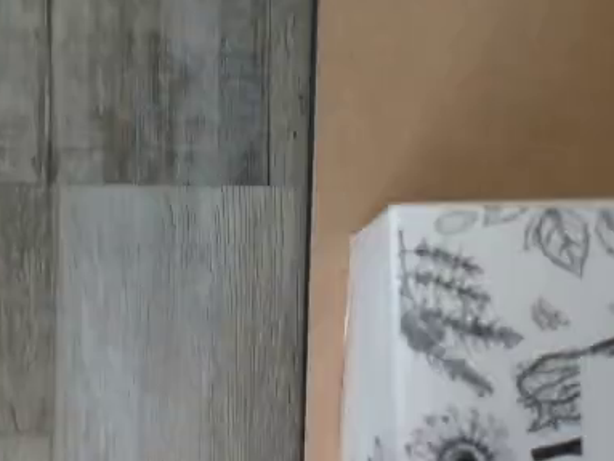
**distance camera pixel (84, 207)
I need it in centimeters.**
38.7 cm

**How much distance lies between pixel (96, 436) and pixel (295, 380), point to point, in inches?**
3.1 in

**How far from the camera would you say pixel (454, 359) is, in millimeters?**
130 mm

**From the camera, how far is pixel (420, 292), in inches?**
5.2 in

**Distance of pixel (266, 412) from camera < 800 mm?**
Yep

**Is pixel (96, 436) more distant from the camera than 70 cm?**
Nope

